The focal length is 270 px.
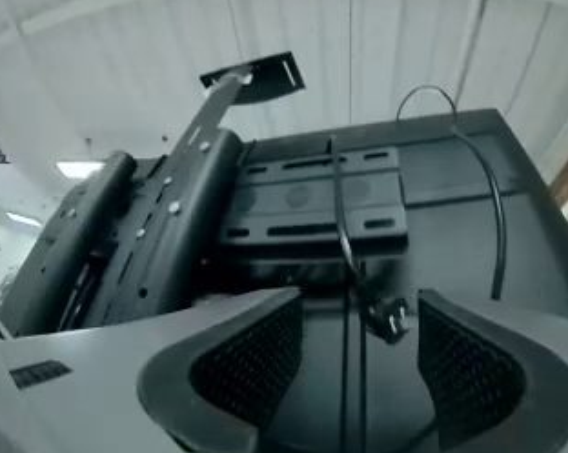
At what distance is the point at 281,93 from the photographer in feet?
2.15

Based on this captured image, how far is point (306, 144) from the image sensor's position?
52.3cm

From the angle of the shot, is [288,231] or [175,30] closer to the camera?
[288,231]

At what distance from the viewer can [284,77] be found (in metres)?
0.61

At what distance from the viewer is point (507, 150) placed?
1.114 ft

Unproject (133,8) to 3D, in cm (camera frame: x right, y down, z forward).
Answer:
(-109.9, -134.1, 144.7)

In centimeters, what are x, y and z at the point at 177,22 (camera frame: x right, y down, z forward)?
(-77.4, -125.9, 150.8)

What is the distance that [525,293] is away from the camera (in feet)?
0.77

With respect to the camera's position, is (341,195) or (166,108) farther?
(166,108)

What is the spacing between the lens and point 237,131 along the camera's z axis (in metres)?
2.27

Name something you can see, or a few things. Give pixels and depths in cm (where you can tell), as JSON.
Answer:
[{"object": "cable", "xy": [492, 190]}, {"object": "mounting plate", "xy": [321, 201], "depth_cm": 30.2}, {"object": "screen", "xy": [512, 271], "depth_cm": 25.1}]

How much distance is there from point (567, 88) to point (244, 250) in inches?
99.40

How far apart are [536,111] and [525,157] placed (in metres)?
2.08

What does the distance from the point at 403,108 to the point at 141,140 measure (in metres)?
2.41

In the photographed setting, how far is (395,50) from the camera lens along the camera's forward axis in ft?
4.53

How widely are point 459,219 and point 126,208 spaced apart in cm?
49.2

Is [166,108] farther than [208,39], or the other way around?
[166,108]

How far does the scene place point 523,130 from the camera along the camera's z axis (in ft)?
5.39
